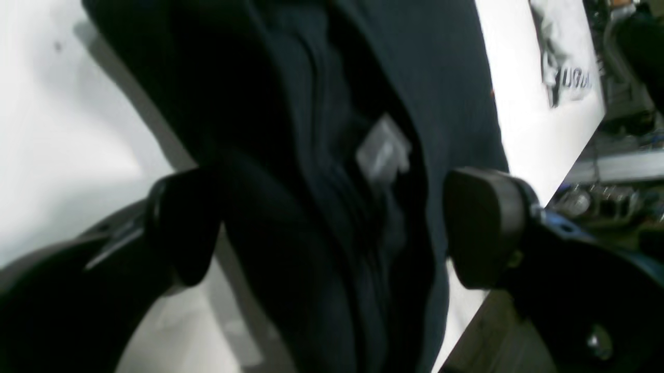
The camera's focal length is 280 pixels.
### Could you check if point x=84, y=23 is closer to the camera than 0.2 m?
Yes

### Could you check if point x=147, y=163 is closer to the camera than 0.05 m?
No

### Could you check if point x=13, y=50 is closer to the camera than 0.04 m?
No

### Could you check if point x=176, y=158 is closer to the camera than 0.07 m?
No

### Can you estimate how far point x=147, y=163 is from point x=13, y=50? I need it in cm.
4.7 cm

